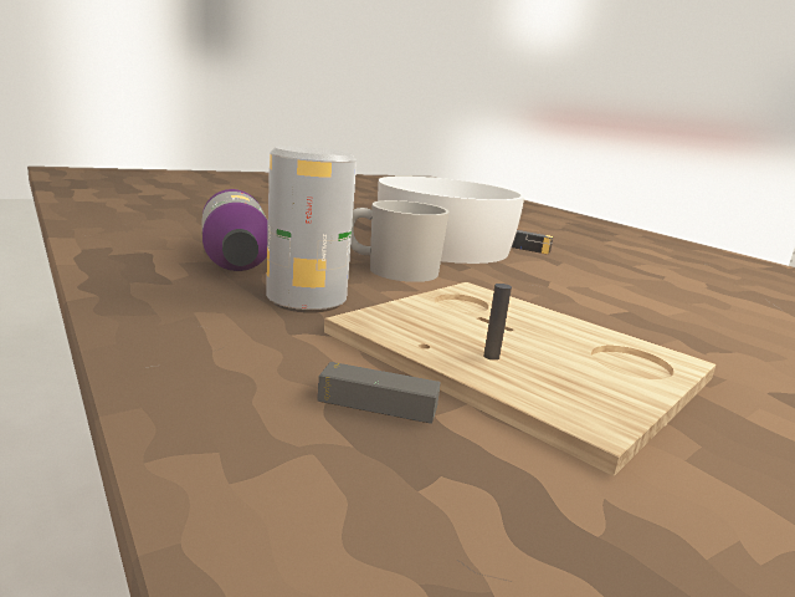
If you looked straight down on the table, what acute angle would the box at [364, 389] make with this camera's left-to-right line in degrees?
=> 12
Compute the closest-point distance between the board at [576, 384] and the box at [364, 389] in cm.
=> 1.8
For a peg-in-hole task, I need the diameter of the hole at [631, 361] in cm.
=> 5.3
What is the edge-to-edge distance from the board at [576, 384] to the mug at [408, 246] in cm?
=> 4.4
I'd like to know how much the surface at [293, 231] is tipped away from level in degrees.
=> 90
